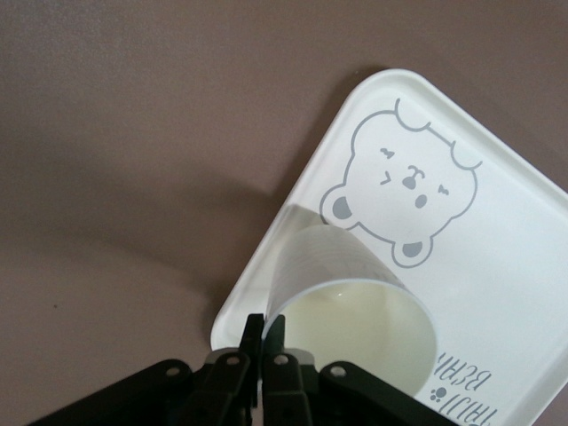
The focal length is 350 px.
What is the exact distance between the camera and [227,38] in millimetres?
184

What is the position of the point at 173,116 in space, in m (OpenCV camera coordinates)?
(-0.063, -0.056, 0.190)

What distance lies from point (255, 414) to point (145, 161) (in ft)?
0.578

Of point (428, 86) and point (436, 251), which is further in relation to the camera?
point (436, 251)

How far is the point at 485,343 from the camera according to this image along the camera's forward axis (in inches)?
11.11

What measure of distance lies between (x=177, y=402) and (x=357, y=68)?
189mm

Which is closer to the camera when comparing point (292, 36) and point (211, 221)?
point (292, 36)

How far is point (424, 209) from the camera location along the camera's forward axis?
0.234 m

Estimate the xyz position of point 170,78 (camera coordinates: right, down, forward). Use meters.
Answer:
(-0.062, -0.075, 0.184)

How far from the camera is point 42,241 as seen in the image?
0.643 feet

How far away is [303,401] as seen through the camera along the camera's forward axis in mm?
90

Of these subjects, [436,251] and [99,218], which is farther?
[436,251]

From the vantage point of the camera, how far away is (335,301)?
0.222 metres

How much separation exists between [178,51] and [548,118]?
0.805 feet

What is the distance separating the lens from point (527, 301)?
0.910 feet

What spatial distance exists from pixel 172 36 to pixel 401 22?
130mm

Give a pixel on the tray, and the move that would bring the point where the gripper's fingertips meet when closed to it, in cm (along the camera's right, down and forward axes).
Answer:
(497, 267), offset (17.1, -2.3, 9.7)

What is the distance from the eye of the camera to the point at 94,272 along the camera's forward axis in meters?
0.207
